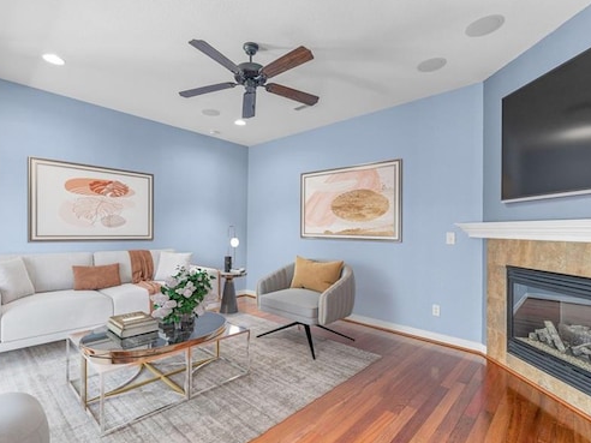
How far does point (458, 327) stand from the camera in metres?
3.32

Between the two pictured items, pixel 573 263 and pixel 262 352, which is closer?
pixel 573 263

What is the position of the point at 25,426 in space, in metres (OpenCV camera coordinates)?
(-0.99, 0.75, 1.09)

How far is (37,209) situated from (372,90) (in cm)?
383

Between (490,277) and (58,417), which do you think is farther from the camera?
(490,277)

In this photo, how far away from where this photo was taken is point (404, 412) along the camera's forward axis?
212 centimetres

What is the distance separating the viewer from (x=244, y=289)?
546 centimetres

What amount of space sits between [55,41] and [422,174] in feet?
12.0

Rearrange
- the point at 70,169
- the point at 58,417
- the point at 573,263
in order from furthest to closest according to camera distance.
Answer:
the point at 70,169, the point at 573,263, the point at 58,417

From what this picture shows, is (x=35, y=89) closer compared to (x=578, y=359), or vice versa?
(x=578, y=359)

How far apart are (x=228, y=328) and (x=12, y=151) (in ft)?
9.61

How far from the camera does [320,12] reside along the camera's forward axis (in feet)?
7.09

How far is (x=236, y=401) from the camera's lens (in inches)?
84.3

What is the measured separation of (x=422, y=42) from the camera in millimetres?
2540

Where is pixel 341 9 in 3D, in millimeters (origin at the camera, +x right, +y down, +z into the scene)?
(303, -1425, 2135)

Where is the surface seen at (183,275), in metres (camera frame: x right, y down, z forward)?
(-0.87, 0.42, 2.38)

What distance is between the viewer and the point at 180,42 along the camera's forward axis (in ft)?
8.07

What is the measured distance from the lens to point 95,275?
3.29 m

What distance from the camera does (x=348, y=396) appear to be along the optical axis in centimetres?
228

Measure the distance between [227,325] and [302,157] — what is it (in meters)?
2.94

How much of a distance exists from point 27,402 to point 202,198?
12.6ft

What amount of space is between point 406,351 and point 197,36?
3369 millimetres

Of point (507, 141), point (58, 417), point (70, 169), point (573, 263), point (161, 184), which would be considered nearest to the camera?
point (58, 417)
